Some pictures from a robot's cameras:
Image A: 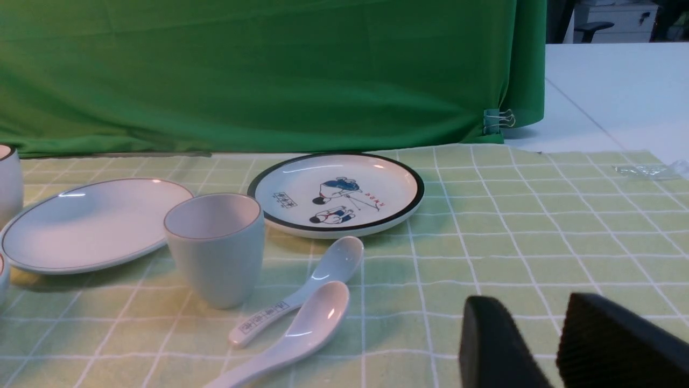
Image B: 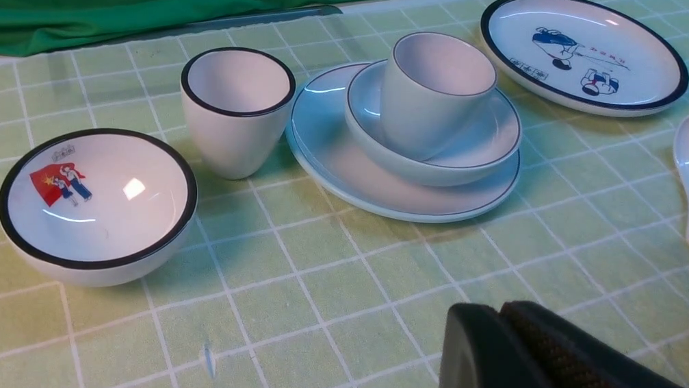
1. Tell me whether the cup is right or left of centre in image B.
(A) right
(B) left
B
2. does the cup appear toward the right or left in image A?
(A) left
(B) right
A
